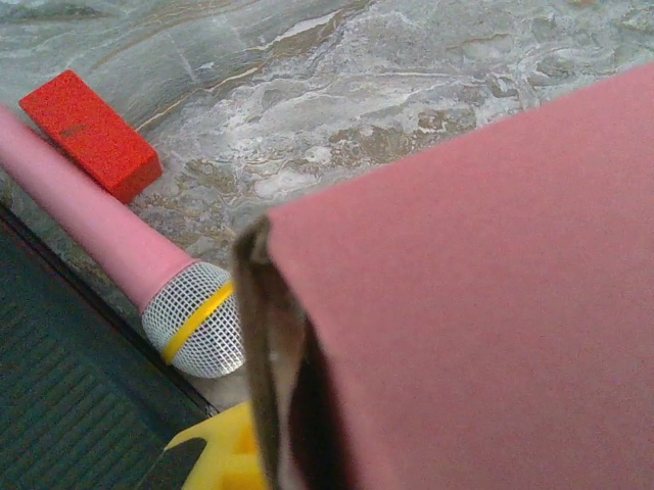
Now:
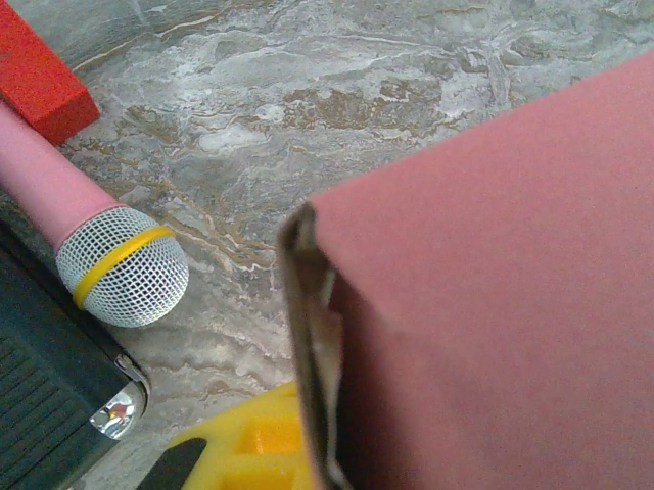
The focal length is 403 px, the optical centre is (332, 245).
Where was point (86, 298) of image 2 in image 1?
[175, 355]
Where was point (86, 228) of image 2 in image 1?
[171, 287]
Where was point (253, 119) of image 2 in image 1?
[303, 162]
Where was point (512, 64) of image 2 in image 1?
[540, 85]
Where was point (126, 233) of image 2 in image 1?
[208, 289]
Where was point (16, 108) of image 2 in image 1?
[95, 176]
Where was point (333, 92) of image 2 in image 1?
[375, 129]
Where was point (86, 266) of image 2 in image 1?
[175, 325]
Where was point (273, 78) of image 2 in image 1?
[317, 120]
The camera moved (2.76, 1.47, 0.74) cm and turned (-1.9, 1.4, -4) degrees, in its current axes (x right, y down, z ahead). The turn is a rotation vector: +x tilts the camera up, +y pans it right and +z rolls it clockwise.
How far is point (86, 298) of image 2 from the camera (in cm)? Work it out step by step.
In image 1: (175, 355)
Lens distortion: small
With the camera's turn undone = (175, 355) rotated by (1.9, -1.4, 4) degrees = (158, 330)
Disparity in x = 158 - 86 = 72 px
Pixels from centre = 158 - 332 = -174 px
Depth = (focal length × move right - pixels from centre × move ahead) / disparity = (403 × 2.76 - (-174) × 0.74) / 72 = (1112.28 - (-128.76)) / 72 = 1241.04 / 72 = 17.2 cm
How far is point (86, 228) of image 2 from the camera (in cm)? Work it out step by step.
In image 1: (171, 287)
Lens distortion: small
With the camera's turn undone = (171, 287) rotated by (1.9, -1.4, 4) degrees = (158, 262)
Disparity in x = 158 - 86 = 72 px
Pixels from centre = 158 - 332 = -174 px
Depth = (focal length × move right - pixels from centre × move ahead) / disparity = (403 × 2.76 - (-174) × 0.74) / 72 = (1112.28 - (-128.76)) / 72 = 1241.04 / 72 = 17.2 cm
